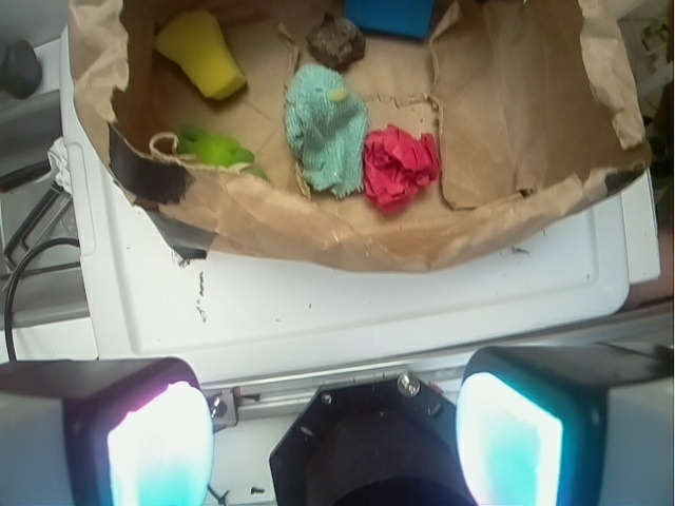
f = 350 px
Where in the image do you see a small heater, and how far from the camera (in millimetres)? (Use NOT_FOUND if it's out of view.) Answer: NOT_FOUND
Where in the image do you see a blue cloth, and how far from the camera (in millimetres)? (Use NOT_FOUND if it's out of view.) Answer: (325, 131), 218 mm
